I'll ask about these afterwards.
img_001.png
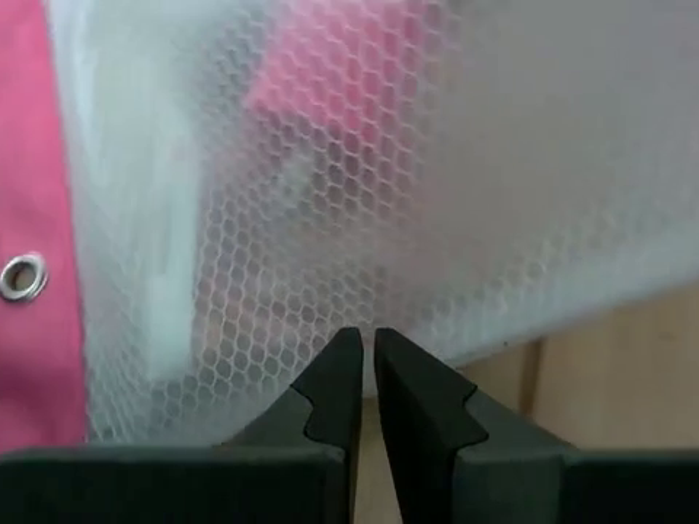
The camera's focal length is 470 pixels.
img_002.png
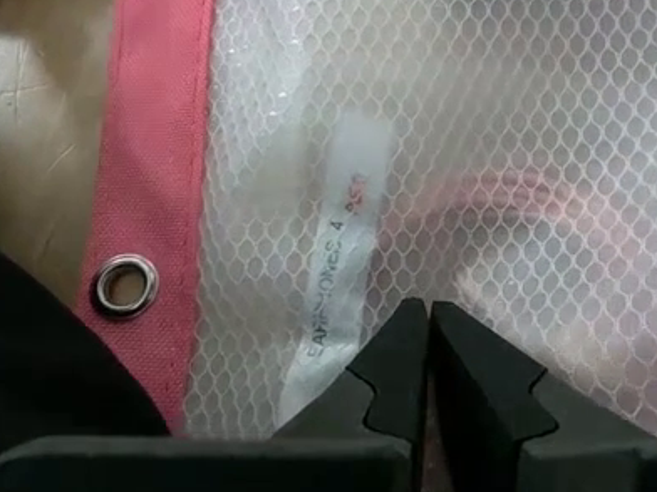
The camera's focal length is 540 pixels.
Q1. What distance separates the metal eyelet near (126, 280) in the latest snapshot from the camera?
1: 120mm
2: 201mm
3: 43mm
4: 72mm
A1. 1

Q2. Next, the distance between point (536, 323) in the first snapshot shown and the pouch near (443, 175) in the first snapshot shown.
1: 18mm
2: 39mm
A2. 2

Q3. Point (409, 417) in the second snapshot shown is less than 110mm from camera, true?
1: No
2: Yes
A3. 2

